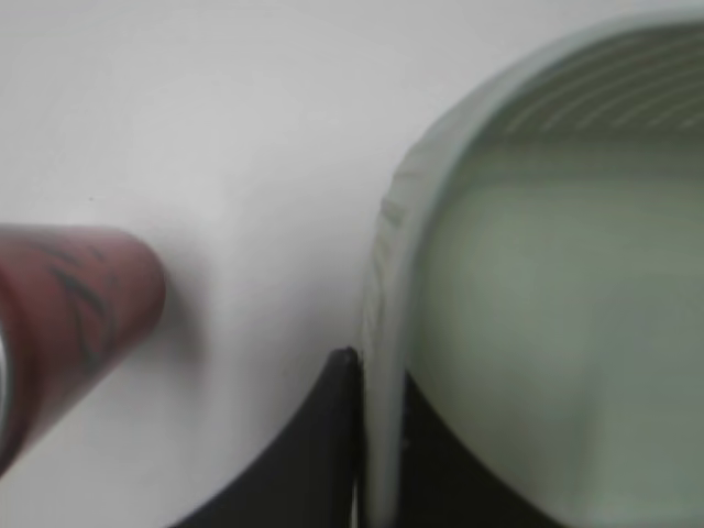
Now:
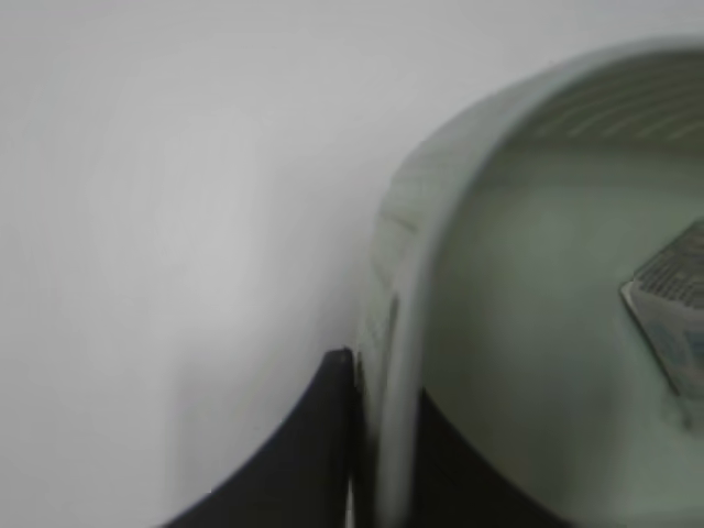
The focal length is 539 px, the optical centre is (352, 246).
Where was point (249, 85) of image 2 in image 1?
out of view
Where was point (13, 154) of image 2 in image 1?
out of view
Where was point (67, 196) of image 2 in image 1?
out of view
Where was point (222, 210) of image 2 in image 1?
out of view
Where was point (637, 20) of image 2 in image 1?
out of view
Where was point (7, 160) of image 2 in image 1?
out of view
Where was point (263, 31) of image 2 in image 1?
out of view
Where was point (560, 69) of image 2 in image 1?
out of view
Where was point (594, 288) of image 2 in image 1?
out of view
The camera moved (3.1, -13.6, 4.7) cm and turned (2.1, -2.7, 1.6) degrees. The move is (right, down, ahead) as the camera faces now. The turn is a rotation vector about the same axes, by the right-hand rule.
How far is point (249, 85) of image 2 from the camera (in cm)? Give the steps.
In image 1: out of view, so can't triangulate
Depth by eye ≈ 17.8 cm
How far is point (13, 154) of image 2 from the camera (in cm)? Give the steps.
In image 1: out of view, so can't triangulate
Depth by eye ≈ 16.9 cm
